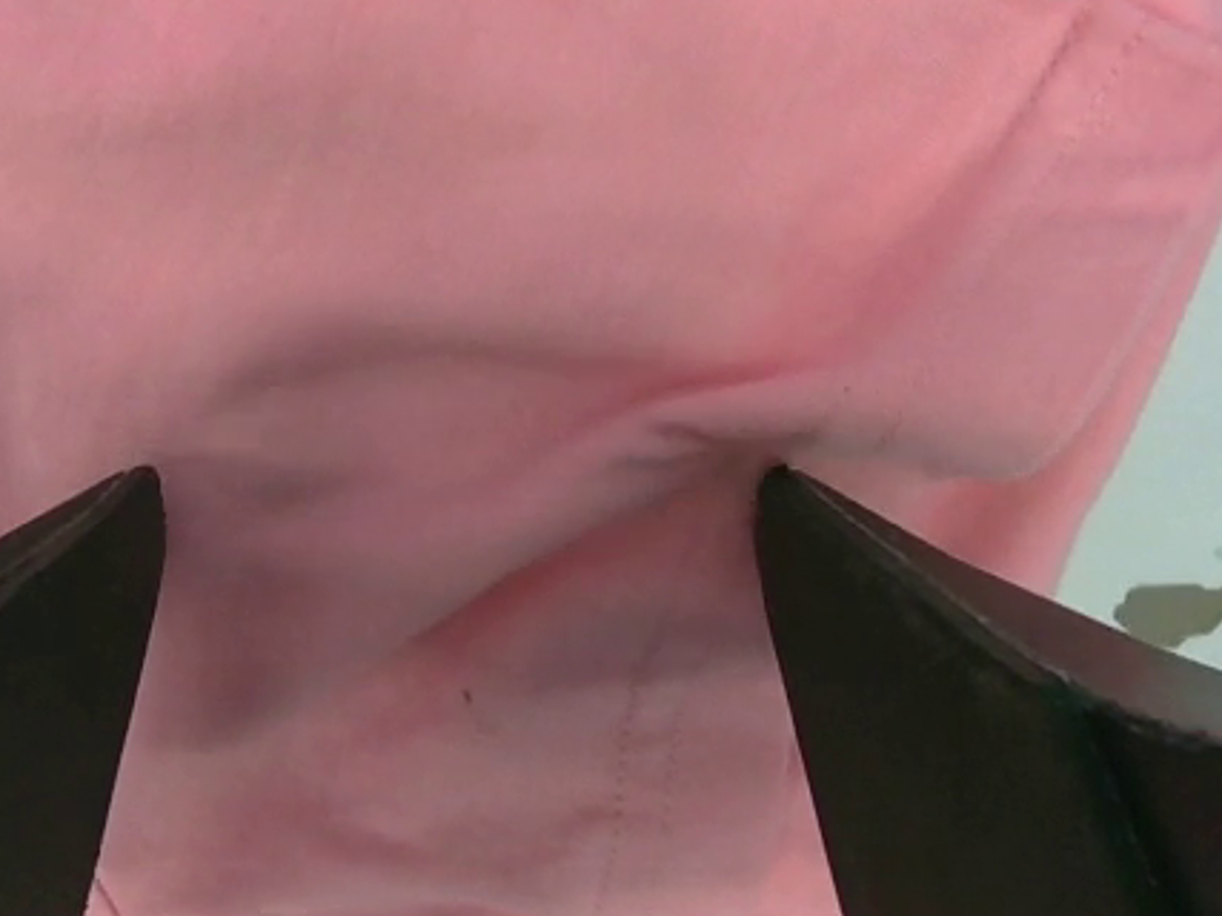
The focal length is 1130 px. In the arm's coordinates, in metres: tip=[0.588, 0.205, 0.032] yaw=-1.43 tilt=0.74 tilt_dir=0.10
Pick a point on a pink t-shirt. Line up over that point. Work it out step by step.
Pink t-shirt: pixel (433, 104)
Spot straight below the gripper: (455, 493)
Offset right in the picture ≈ -0.003 m
Offset up in the picture ≈ 0.050 m
Picture right, in the arm's axes = (cos(yaw), sin(yaw)) = (cos(-1.43), sin(-1.43)) = (0.140, -0.990)
Picture up, in the arm's axes = (-sin(yaw), cos(yaw)) = (0.990, 0.140)
Move = offset right × picture right + offset up × picture up = -0.003 × (0.140, -0.990) + 0.050 × (0.990, 0.140) = (0.049, 0.010) m
New position = tip + move = (0.588, 0.205) + (0.049, 0.010) = (0.637, 0.215) m
Length of the move = √(0.049² + 0.010²) = 0.050 m
Lined up already (within 0.02 m)? 0.050 ≥ 0.02, so no
